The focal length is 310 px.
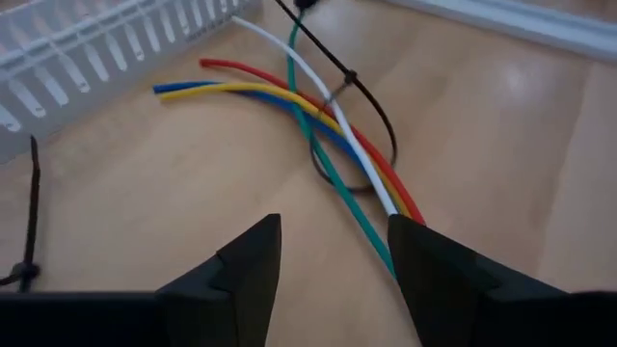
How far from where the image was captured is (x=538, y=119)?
21.5cm

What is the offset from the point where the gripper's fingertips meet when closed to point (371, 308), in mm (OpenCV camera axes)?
(17, 39, 27)

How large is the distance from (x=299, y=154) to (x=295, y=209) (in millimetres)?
38

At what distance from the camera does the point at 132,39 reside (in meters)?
0.207

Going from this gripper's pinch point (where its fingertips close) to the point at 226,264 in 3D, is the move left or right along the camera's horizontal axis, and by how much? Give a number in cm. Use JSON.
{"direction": "left", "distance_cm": 2.9}

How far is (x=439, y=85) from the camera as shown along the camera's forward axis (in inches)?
9.19

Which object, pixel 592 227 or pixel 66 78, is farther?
pixel 66 78

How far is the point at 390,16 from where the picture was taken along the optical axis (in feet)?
0.959

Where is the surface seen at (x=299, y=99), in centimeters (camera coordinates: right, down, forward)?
(-0.7, -4.7, 19.4)

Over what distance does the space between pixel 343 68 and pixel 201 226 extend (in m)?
0.159

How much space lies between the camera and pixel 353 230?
159 millimetres

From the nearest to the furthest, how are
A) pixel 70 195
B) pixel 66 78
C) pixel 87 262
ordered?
1. pixel 87 262
2. pixel 70 195
3. pixel 66 78

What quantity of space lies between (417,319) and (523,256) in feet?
0.335

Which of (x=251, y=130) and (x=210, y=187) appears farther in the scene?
(x=251, y=130)

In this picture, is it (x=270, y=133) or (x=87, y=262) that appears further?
(x=270, y=133)

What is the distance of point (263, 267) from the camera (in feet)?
0.263

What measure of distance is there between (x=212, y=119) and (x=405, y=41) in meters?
0.177

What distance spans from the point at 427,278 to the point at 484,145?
151mm

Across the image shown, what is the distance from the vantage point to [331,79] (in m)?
0.233

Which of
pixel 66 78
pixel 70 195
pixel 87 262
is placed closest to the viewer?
pixel 87 262

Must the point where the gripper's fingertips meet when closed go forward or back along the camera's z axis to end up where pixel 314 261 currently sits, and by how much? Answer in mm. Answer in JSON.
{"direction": "forward", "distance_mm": 39}

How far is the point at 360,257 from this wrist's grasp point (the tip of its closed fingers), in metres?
0.048

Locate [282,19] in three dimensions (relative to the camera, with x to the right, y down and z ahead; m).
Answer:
(-0.025, -0.142, 0.282)

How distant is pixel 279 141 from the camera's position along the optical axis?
0.194 metres

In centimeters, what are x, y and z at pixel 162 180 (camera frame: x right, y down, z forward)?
(-8.3, 0.2, 17.3)

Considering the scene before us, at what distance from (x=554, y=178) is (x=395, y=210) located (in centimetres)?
10.7

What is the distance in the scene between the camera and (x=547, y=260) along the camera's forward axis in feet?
0.503
